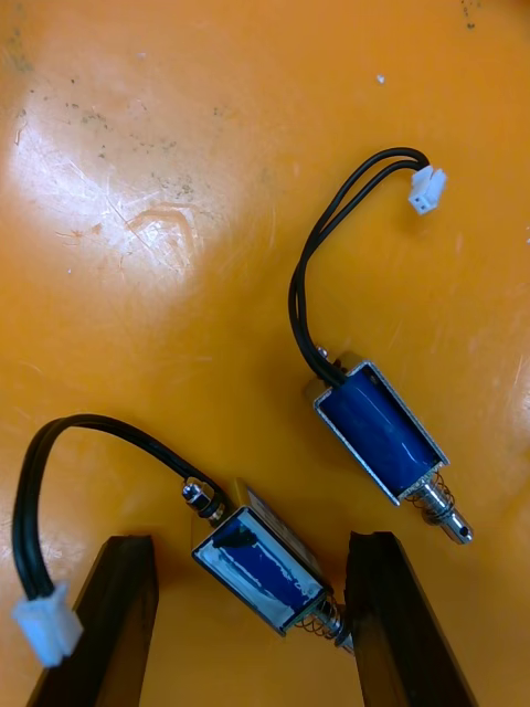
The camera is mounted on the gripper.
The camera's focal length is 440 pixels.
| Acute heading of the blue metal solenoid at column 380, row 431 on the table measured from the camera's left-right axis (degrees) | 52 |
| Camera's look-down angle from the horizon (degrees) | 81 |
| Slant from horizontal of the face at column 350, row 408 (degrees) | 8 |
